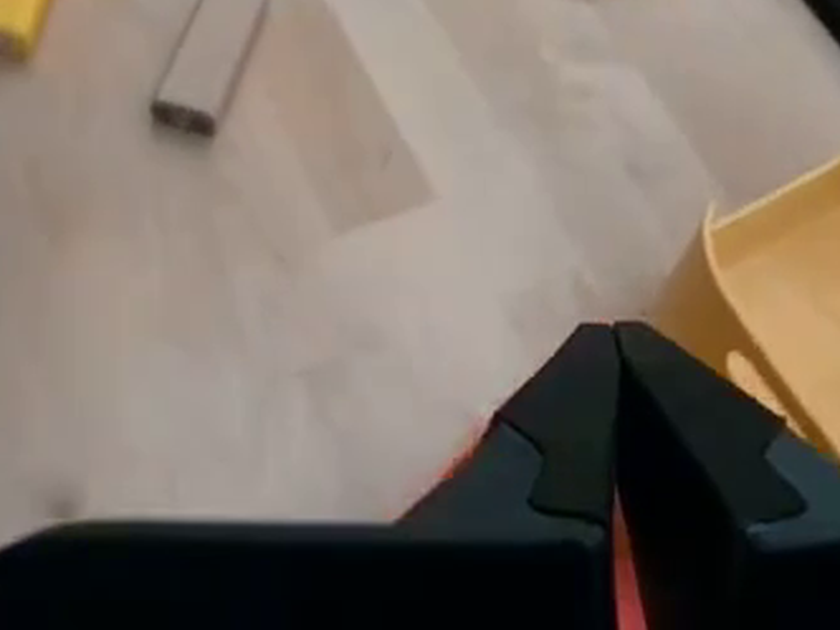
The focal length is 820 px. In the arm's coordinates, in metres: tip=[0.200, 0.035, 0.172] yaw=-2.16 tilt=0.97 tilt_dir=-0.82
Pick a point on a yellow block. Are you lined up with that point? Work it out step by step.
Yellow block: pixel (3, 11)
Going straight down, the gripper lands at: (387, 571)
Offset right in the image ≈ -0.162 m
Offset up in the image ≈ 0.178 m
Image right, in the arm's axes = (cos(yaw), sin(yaw)) = (cos(-2.16), sin(-2.16)) = (-0.556, -0.831)
Image up, in the arm's axes = (-sin(yaw), cos(yaw)) = (0.831, -0.556)
Move = offset right · image right + offset up · image up = -0.162 · (-0.556, -0.831) + 0.178 · (0.831, -0.556) = (0.238, 0.036) m
New position = tip + move = (0.200, 0.035) + (0.238, 0.036) = (0.438, 0.071) m
Distance to move = √(0.238² + 0.036²) = 0.241 m
Lined up (within 0.02 m)? 0.241 ≥ 0.02, so no
